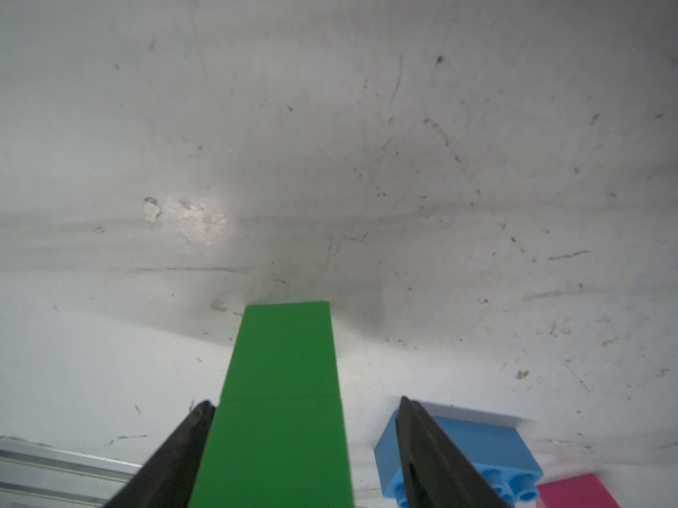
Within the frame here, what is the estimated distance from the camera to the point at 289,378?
77mm

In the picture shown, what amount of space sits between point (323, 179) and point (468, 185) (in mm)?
45

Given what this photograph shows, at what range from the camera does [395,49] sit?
0.075m

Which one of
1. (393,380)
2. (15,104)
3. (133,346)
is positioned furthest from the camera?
(393,380)

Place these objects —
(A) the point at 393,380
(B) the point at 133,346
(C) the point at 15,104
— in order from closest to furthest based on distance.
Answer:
(C) the point at 15,104 < (B) the point at 133,346 < (A) the point at 393,380

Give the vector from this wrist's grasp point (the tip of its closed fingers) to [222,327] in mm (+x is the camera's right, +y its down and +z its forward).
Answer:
(-36, -24, 11)

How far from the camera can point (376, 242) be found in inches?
3.86

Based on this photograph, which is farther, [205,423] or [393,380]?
[393,380]

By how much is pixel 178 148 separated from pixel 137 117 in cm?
1.3

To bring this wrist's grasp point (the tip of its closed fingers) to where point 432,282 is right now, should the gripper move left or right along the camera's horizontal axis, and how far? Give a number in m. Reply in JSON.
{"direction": "right", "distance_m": 0.043}

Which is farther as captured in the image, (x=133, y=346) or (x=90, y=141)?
(x=133, y=346)

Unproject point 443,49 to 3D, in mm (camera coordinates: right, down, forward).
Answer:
(26, -49, 77)

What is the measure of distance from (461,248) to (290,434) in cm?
7.7

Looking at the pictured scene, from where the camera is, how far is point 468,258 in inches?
4.12

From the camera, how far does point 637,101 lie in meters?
0.089

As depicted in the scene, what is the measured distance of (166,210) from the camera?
8.5 cm

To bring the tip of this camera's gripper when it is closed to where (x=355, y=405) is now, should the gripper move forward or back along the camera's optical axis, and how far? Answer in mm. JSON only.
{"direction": "forward", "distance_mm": 37}

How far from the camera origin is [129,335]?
0.103m

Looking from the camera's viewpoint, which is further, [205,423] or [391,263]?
[391,263]

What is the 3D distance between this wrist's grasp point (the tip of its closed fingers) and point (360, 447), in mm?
67

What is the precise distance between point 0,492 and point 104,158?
0.666 ft

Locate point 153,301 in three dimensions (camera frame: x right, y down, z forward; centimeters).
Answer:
(-6.8, 1.6, 9.8)

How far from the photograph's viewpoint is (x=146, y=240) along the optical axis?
0.088m

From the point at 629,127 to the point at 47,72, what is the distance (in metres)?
0.161

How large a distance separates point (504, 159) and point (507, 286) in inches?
1.76

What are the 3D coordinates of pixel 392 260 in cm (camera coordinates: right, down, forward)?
(1.8, 0.2, 10.2)

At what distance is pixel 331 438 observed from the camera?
6.4cm
